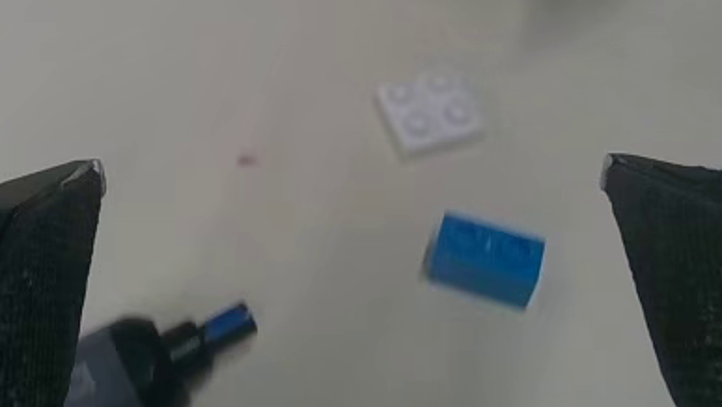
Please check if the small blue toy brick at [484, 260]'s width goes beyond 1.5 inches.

no

